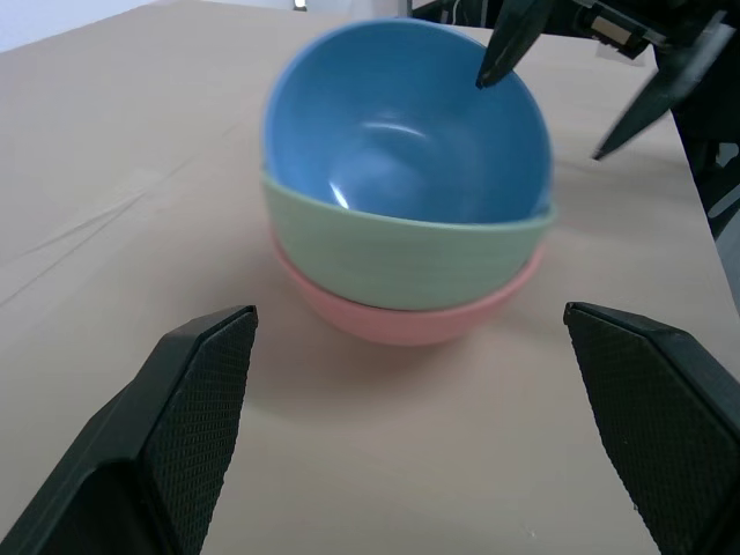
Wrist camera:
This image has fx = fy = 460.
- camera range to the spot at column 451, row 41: 234 millimeters.
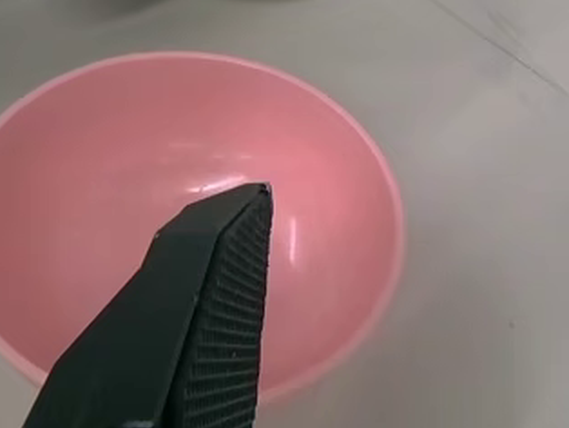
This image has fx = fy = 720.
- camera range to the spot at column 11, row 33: 361 millimeters.
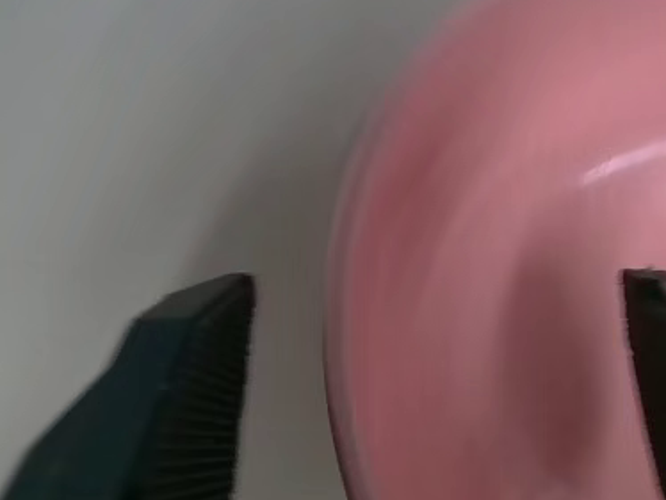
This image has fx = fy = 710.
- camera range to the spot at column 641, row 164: 142 millimeters.
